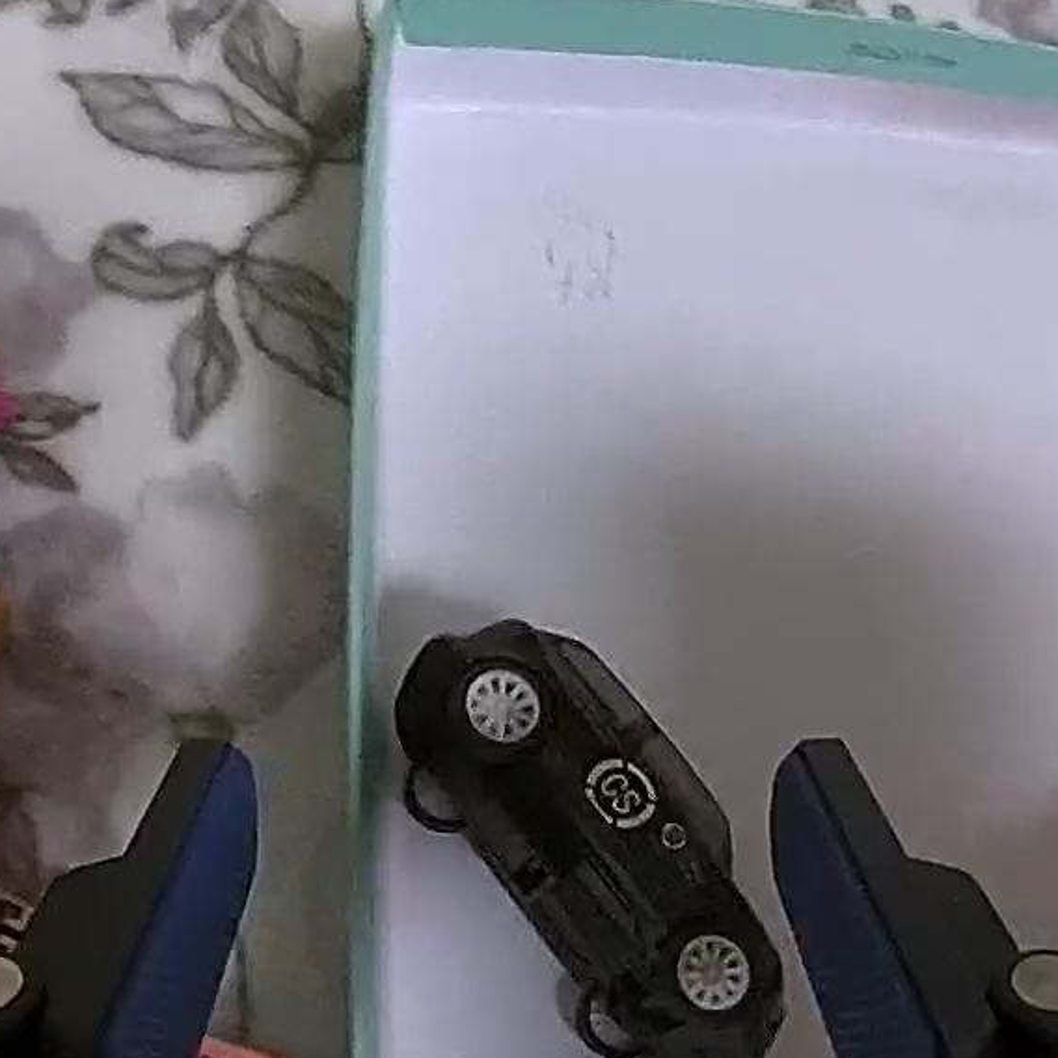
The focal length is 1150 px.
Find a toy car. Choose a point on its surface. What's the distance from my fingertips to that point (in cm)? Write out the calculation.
Where the fingertips would meet: at (503, 770), depth: about 13.1 cm
Toy car: at (578, 801), depth: about 14.1 cm
Forward = object depth - fingertip depth = 14.1 - 13.1 = 1.0 cm
Right of the fingertips: about 0.9 cm
Down from the fingertips: about 0.7 cm
Distance = sqrt(forward^2 + right^2 + down^2) = sqrt(1.0^2 + 0.9^2 + 0.7^2) = 1.5 cm
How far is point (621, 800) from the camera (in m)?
0.143
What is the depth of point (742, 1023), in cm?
12.8
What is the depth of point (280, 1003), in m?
0.156
